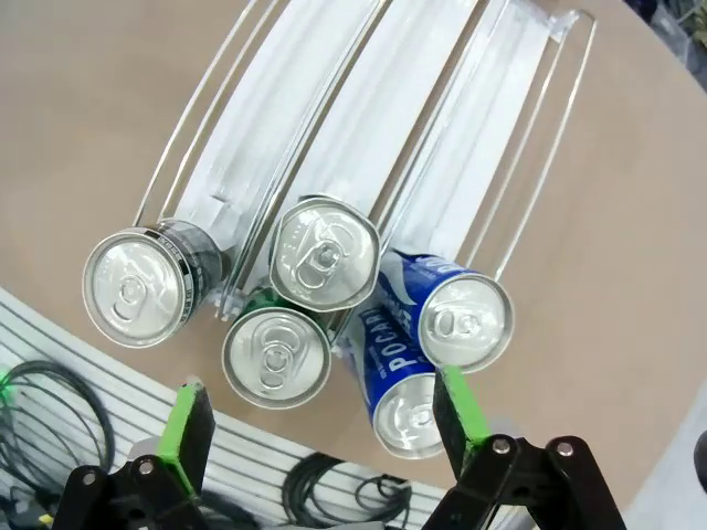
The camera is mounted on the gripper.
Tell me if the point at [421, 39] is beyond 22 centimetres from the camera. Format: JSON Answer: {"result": true}
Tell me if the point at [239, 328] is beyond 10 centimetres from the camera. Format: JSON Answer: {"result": true}
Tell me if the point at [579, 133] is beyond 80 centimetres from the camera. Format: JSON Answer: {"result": false}
